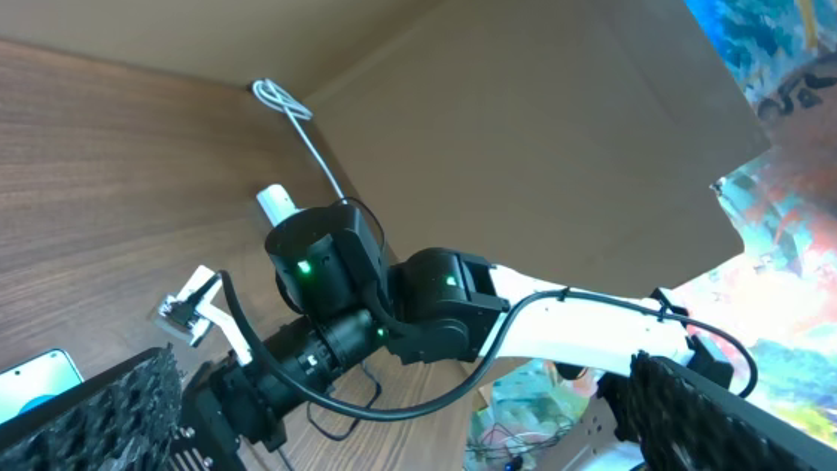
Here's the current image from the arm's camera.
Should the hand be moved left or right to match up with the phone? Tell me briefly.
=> Left!
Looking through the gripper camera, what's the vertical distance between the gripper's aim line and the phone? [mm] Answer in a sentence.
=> Nudge it 180 mm down.
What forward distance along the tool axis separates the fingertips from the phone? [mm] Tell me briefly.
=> Approx. 168 mm.
